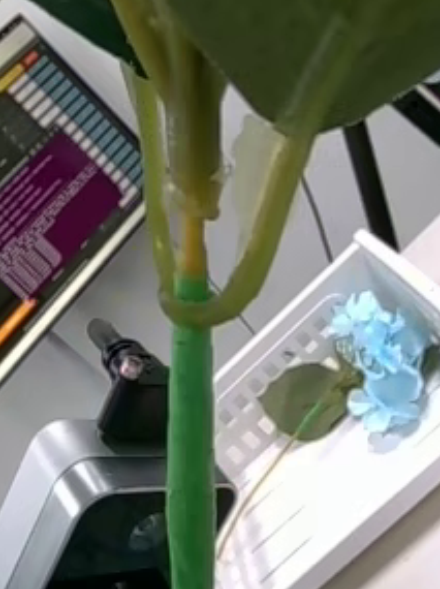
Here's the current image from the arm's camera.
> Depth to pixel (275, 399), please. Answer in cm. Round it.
92 cm.
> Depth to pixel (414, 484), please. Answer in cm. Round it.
69 cm.
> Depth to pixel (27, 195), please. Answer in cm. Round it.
204 cm.
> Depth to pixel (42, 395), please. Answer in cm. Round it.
250 cm.
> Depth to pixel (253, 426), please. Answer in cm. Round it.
94 cm.
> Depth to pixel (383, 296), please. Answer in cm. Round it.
88 cm.
